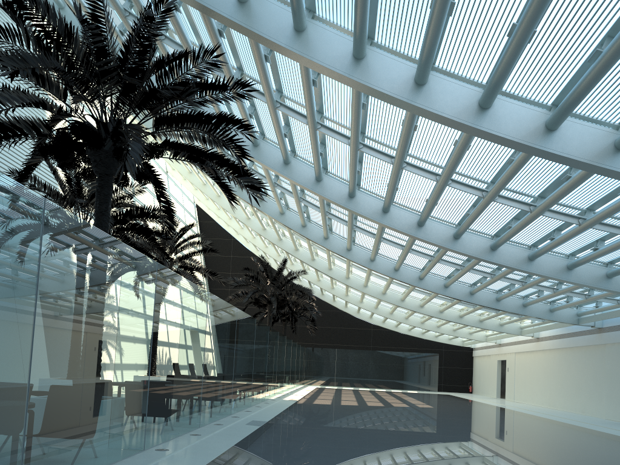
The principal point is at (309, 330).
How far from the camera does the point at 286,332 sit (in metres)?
38.4

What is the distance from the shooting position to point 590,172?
803cm

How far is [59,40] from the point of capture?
7459 mm

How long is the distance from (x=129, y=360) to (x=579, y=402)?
18915mm

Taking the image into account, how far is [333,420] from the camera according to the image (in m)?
13.4

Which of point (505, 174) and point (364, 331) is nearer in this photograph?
point (505, 174)

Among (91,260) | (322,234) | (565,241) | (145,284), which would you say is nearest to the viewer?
(91,260)

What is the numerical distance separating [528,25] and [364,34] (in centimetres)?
223

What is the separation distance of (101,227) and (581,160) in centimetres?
702

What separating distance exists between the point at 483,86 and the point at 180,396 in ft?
21.8

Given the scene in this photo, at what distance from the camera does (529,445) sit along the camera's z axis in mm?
10440

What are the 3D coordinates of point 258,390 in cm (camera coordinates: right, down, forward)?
(-166, 195, 1712)

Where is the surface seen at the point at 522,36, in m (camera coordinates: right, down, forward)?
(2.32, -3.20, 5.75)

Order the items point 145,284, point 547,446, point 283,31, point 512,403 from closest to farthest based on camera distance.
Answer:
point 145,284, point 283,31, point 547,446, point 512,403

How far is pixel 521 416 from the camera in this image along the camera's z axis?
1827cm

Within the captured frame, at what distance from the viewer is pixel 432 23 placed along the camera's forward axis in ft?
20.2

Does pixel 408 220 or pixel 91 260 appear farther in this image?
pixel 408 220

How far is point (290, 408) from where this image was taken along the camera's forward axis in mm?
16341

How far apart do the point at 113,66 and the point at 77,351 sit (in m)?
4.21

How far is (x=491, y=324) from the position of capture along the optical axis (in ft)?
82.2

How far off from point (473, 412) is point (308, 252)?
11413mm

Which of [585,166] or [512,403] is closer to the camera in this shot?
[585,166]

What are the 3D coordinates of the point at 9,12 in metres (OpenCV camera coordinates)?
(-4.33, -4.60, 7.62)
